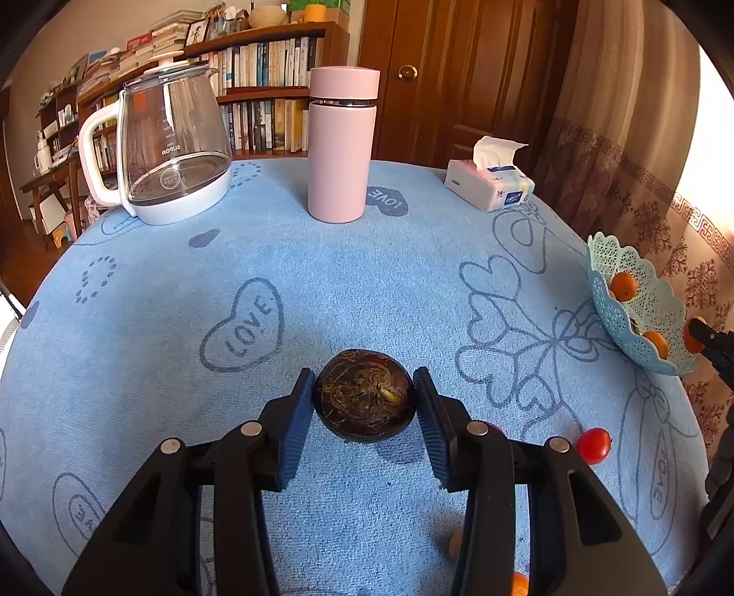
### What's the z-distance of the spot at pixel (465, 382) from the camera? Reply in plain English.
0.175 metres.

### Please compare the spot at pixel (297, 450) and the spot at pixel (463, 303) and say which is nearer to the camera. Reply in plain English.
The spot at pixel (297, 450), it seems.

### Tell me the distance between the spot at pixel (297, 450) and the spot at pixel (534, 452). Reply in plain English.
I'd say 0.078 metres.

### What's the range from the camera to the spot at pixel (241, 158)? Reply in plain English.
0.950 metres or so.

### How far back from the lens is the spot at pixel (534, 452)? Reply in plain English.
Around 0.067 metres.

